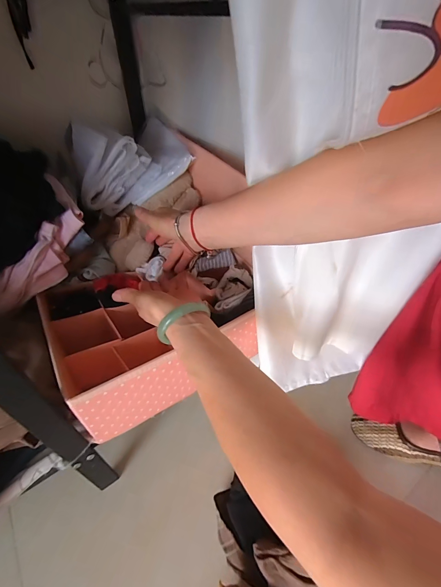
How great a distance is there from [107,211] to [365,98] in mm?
478

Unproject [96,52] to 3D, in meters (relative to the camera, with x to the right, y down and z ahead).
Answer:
(-0.227, -0.439, 0.539)

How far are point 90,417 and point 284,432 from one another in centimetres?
24.0

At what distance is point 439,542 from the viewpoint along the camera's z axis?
0.484ft

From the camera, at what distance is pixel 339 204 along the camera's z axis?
0.255m

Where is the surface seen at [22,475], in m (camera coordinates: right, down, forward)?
(-0.234, 0.216, 0.350)

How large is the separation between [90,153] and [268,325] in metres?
0.418

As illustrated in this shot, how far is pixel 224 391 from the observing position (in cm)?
24.7

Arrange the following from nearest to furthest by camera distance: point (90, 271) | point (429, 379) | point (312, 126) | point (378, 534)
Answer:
point (378, 534) → point (312, 126) → point (429, 379) → point (90, 271)

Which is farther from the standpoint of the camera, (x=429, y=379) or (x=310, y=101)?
(x=429, y=379)

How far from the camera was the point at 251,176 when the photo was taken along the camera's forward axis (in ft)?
1.019

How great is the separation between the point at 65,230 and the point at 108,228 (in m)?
0.089

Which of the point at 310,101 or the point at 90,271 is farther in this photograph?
the point at 90,271

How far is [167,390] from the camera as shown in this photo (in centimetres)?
39.9

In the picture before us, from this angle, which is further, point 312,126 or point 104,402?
point 104,402

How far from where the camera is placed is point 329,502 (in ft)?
0.591

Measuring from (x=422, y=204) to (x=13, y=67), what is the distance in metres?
0.662

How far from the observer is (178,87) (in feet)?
1.743

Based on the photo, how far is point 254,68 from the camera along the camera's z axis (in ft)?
0.706

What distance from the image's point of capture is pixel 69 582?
0.456 m

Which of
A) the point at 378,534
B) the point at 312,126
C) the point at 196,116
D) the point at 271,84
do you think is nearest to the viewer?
the point at 378,534

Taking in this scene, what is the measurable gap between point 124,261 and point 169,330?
24.8 centimetres

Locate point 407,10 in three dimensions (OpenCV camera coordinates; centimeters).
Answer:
(6.6, -10.0, 10.4)
